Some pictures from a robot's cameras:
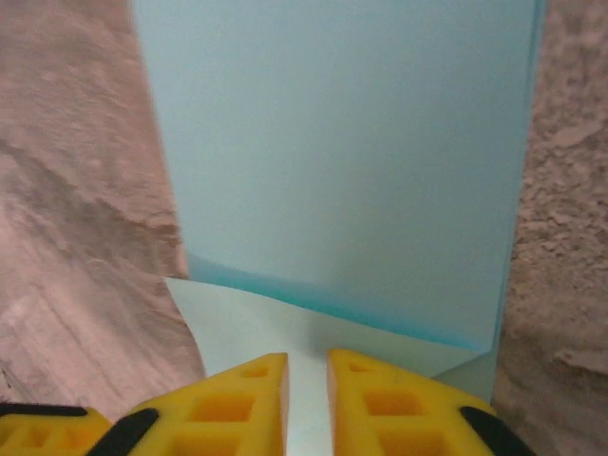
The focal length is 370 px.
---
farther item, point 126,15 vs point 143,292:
Point 143,292.
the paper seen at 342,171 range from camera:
8 cm.
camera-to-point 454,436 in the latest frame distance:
6 cm.
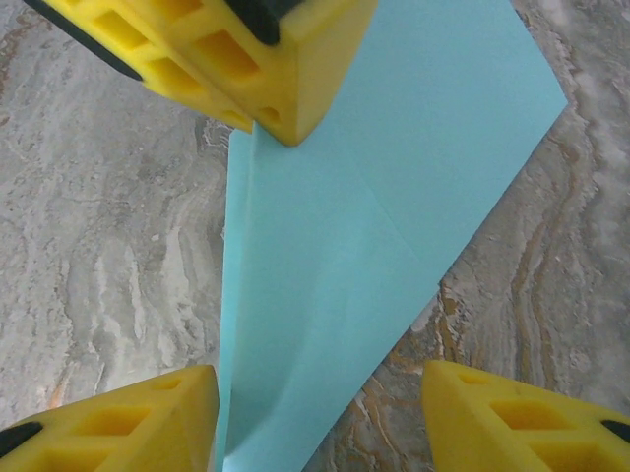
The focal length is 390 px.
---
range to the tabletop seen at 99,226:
13 cm.
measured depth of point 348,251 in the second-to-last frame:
9 cm.
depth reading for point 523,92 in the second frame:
16 cm.
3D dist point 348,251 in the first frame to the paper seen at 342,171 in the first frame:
2 cm.
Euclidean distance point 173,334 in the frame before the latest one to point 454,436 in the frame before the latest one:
14 cm.
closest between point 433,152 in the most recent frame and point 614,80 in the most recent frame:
Point 433,152 in the most recent frame.
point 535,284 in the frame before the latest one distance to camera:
7 cm.
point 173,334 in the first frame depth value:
16 cm.
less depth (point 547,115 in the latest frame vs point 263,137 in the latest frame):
Point 263,137 in the latest frame.
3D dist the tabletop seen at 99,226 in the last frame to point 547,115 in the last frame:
18 cm.
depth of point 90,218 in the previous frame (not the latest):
18 cm.
